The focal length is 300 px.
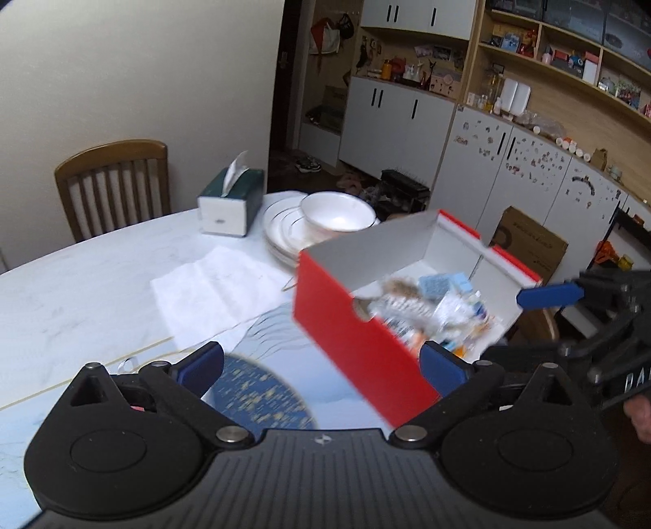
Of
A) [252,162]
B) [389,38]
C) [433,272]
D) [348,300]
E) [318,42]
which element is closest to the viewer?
[348,300]

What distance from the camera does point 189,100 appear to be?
959 mm

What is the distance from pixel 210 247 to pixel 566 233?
184.9 cm

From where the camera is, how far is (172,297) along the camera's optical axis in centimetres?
39.1

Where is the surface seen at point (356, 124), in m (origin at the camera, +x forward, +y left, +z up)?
(2.385, -0.293, 1.253)

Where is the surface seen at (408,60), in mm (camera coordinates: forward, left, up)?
(2064, -731, 1788)

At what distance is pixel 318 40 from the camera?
232.0 cm

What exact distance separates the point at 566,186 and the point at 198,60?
193.3cm

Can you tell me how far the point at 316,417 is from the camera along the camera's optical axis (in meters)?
0.296

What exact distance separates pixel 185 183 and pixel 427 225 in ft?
3.468

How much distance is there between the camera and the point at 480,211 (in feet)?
5.914

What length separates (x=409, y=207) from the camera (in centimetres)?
216.9

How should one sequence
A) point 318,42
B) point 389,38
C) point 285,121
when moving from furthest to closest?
point 285,121, point 318,42, point 389,38

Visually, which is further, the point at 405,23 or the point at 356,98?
the point at 356,98

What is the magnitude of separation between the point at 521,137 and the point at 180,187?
6.112 feet

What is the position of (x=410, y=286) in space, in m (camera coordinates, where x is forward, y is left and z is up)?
(0.372, -0.110, -0.019)

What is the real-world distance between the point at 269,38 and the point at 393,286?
1.198 m

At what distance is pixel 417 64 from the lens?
202.3cm

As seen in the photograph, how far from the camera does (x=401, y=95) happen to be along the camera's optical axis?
1944 mm

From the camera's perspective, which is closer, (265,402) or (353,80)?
(265,402)

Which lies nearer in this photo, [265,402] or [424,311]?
[265,402]

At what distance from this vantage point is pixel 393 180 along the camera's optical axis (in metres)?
2.139

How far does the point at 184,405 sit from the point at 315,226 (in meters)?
0.374
